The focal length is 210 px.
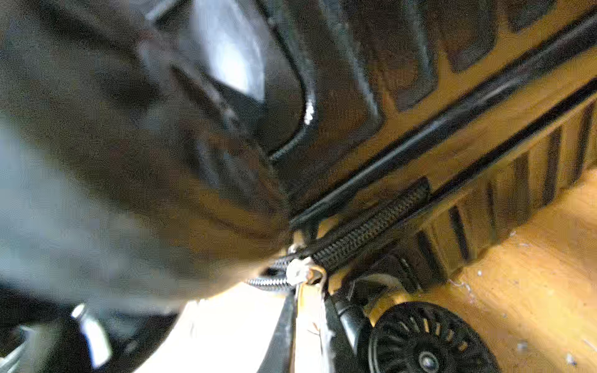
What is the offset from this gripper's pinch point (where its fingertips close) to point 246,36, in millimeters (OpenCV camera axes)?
(-15, -89, -38)

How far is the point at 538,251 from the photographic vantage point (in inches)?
4.94

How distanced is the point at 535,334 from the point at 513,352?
1.4 centimetres

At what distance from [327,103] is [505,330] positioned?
15.0cm

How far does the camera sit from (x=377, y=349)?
0.315 feet

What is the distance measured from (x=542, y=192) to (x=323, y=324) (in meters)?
0.154

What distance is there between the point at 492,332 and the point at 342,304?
0.086m

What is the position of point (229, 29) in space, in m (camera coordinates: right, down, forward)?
(-0.019, -0.040, 0.057)

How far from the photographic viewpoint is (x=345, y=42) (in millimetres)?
61

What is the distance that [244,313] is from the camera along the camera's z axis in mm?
227

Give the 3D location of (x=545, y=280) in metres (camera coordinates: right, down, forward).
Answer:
(0.139, 0.050, 0.117)

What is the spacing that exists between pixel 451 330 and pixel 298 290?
7.7cm

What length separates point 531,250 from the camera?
128 mm

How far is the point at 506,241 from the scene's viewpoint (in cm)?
13.6

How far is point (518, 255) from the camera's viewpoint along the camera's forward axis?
0.129m

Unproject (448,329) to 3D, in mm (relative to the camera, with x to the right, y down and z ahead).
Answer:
(72, 64, 100)

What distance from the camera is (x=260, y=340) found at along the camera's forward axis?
19.4 centimetres

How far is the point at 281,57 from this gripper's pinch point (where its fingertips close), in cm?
9.2

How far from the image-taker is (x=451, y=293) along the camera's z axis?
0.136 m

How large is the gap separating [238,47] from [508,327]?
17.9cm
